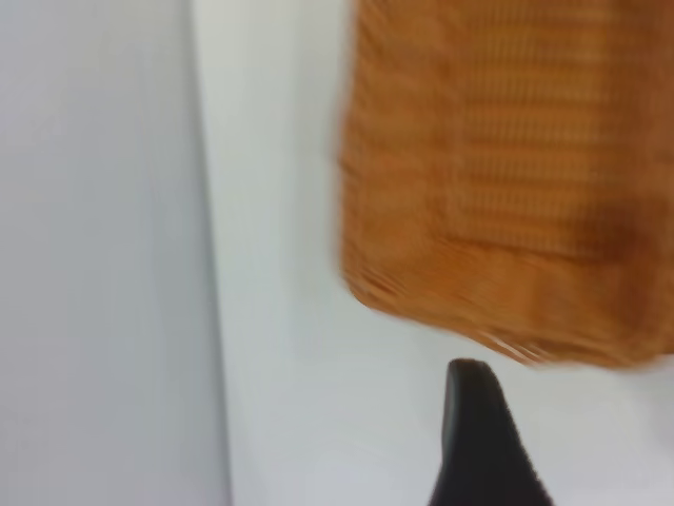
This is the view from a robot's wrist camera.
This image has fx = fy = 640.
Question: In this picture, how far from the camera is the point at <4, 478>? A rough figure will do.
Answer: It's about 40 centimetres away.

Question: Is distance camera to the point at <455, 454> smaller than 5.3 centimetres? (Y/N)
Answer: N

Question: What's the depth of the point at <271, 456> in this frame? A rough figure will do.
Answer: The depth is 57 centimetres.

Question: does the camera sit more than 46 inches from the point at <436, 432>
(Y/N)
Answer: N

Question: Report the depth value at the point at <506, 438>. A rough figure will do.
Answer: About 10 centimetres.

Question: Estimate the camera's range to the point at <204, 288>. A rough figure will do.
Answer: I'd estimate 58 centimetres.

